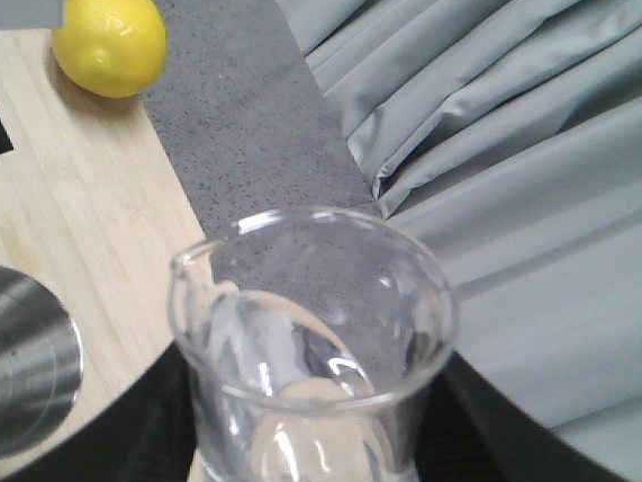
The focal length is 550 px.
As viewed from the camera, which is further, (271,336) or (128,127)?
(128,127)

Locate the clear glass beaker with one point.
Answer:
(309, 339)

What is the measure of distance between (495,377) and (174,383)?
60.0 centimetres

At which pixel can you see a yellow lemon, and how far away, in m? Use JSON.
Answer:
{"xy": [110, 36], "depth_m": 0.307}

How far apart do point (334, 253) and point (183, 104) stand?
377mm

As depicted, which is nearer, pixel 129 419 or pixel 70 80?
pixel 129 419

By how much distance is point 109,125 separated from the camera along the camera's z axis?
35.3cm

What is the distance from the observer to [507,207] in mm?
611

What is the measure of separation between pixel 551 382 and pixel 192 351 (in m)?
0.59

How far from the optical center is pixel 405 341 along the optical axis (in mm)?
127

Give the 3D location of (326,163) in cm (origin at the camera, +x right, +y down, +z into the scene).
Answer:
(0.6, -8.7, 61.6)

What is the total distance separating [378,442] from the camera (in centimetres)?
9.5

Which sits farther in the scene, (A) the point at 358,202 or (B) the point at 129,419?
(A) the point at 358,202

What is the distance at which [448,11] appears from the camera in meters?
0.58

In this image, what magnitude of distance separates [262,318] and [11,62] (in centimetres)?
28.1

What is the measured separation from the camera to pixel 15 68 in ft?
1.02

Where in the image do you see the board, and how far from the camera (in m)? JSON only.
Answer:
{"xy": [74, 215], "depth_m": 0.306}

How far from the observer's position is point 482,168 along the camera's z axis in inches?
24.11

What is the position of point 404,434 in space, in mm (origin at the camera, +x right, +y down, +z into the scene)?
(15, 34, 100)

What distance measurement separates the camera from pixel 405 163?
651mm
